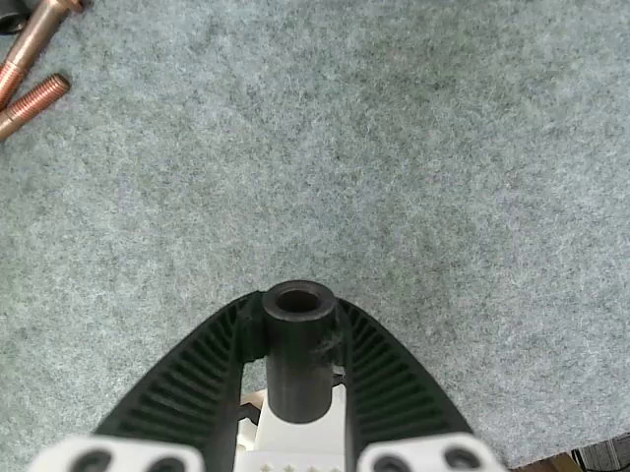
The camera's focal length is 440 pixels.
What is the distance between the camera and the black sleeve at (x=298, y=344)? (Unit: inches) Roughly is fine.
About 5 inches.
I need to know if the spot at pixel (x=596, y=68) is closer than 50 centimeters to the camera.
Yes.
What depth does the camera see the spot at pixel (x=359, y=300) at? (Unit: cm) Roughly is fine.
About 23 centimeters.
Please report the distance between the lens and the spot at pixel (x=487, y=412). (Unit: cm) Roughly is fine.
About 25 centimeters.
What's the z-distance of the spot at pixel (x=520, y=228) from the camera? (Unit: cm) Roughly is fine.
About 23 centimeters.
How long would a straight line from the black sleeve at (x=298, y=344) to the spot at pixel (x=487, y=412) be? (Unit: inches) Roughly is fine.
About 7 inches.
